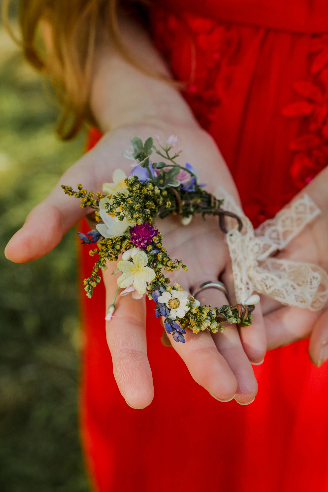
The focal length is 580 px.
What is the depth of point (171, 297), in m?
0.287
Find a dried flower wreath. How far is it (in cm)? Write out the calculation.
Location: (146, 240)
Opposite edges: (124, 151), (193, 331)
Span in pixels = √((193 − 124)² + (331 − 151)²) = 193 px
Actual span ≈ 10.0 cm
Depth = focal length × actual span / span in pixels = 580 × 10.0 / 193 = 30.1 cm
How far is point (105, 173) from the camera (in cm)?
33.0
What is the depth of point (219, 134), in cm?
40.3
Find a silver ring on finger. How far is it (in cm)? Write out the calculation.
Location: (211, 286)
Opposite edges: (195, 289), (225, 287)
Span in pixels = √((225 − 195)² + (289 − 287)²) = 30 px
Actual span ≈ 1.8 cm
Depth = focal length × actual span / span in pixels = 580 × 1.8 / 30 = 34.8 cm
